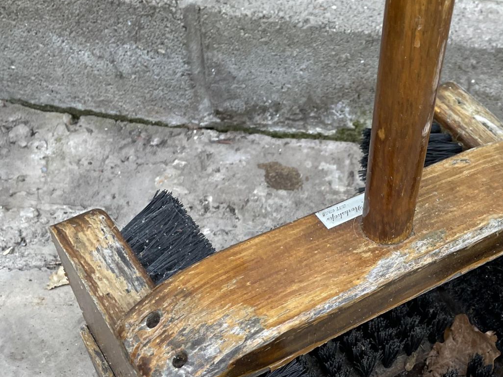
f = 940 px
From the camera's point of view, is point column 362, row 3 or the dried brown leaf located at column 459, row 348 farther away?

point column 362, row 3

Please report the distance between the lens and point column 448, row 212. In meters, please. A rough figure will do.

roughly 0.58m

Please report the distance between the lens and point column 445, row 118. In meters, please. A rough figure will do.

roughly 0.71m

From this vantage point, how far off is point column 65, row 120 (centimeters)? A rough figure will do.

roughly 95cm

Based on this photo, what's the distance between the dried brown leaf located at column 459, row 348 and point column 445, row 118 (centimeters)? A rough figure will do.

roughly 18cm

